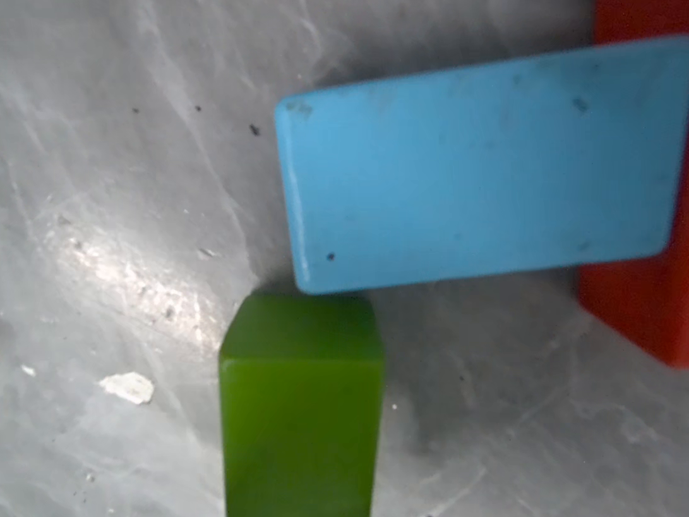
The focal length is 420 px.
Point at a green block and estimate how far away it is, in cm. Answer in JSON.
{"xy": [300, 357], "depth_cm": 7.3}
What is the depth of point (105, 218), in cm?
9.7
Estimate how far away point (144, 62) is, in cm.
8.6
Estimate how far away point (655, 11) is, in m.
0.065
